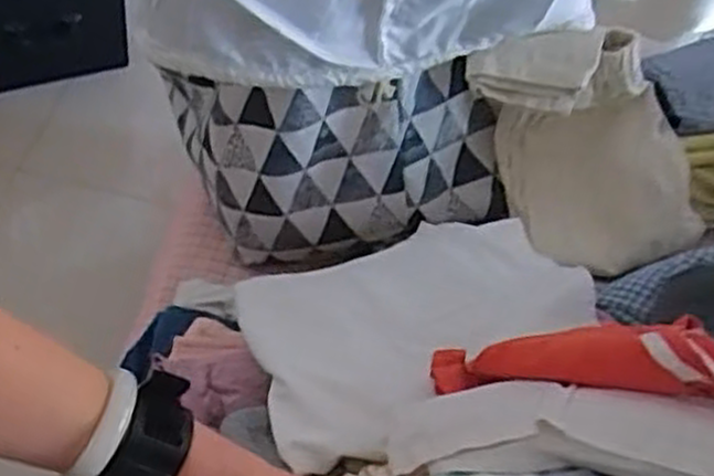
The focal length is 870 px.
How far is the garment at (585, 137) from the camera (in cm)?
89.7
